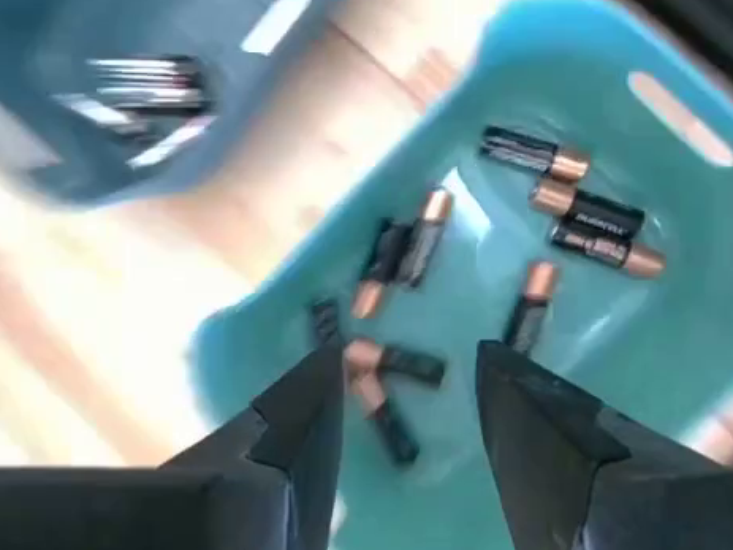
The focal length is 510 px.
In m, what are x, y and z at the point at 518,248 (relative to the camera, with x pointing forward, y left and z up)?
(0.238, -0.069, 0.012)

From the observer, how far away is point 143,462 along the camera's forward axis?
0.916 feet

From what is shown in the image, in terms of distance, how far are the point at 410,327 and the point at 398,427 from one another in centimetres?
4.8

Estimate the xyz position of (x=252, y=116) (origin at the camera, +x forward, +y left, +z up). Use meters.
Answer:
(0.253, 0.056, 0.078)

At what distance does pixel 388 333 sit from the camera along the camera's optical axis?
0.818 feet

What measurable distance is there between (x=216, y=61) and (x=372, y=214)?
112 millimetres

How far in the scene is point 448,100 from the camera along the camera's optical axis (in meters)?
0.196

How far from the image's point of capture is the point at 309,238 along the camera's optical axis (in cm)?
20.5

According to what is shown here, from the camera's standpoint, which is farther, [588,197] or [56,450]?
[56,450]

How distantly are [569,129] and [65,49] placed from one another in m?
0.254

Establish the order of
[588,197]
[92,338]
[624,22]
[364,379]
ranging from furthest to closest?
[92,338], [364,379], [588,197], [624,22]

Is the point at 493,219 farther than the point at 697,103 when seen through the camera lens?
Yes

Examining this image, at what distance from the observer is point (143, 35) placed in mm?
260

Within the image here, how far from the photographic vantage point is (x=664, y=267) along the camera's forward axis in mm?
220

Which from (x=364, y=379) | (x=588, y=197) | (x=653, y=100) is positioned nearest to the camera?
(x=653, y=100)

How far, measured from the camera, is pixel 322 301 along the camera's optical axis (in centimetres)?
25.0

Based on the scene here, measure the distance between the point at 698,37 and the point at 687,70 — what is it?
0.080 m

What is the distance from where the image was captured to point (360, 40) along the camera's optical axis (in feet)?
0.812

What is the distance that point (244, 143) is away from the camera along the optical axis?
26.0 cm

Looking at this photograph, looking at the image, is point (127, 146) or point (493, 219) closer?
point (493, 219)

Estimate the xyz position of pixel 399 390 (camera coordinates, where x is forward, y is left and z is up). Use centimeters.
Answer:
(25.0, -1.6, -5.6)

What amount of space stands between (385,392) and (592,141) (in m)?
0.146

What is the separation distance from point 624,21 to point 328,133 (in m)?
0.135
